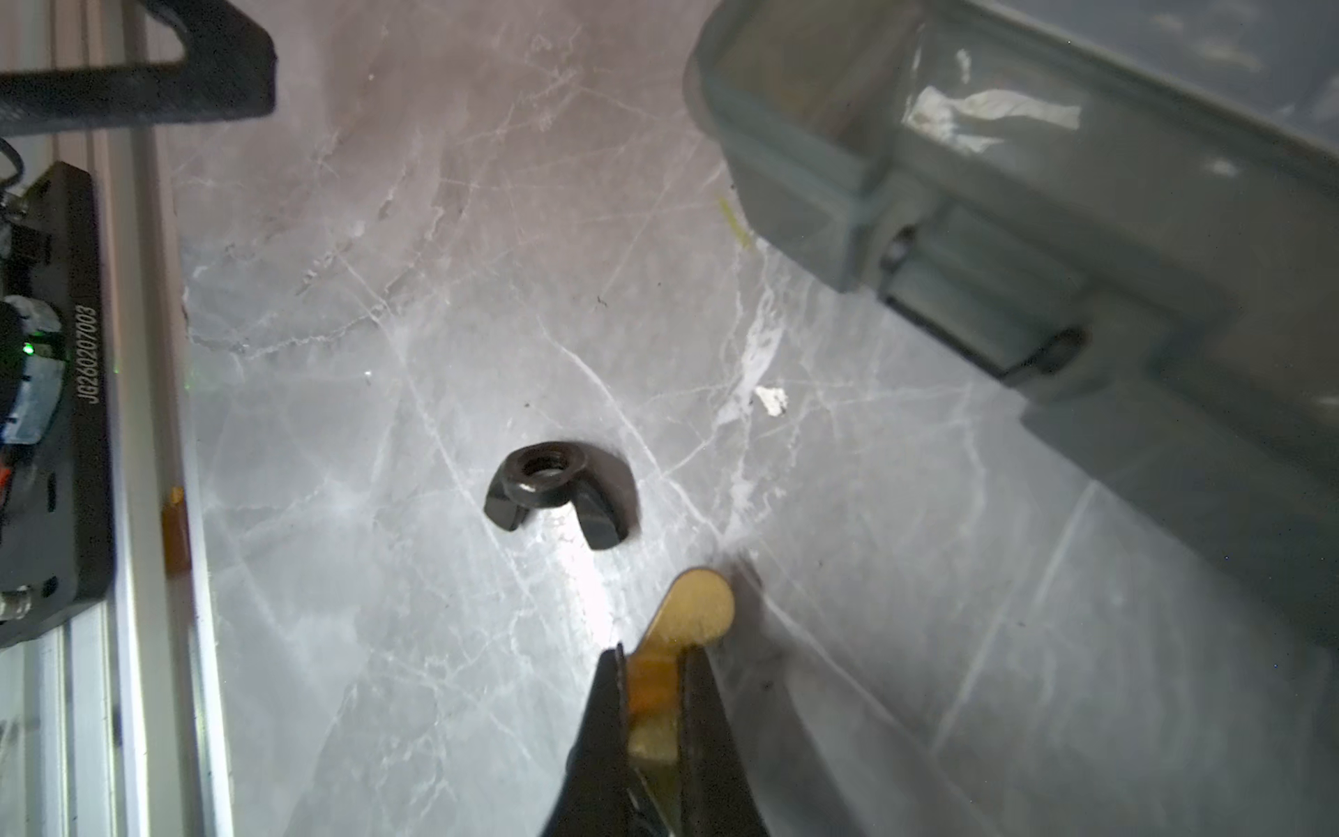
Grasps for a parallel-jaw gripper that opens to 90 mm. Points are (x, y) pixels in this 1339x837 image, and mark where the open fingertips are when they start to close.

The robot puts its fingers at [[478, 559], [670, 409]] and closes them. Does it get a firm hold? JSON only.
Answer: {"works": true}

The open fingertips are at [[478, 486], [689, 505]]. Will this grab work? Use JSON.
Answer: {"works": false, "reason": "slips"}

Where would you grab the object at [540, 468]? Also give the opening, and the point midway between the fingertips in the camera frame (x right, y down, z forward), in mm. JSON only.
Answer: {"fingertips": [[535, 553], [614, 418]], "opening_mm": 38, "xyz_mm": [-20, 19, 117]}

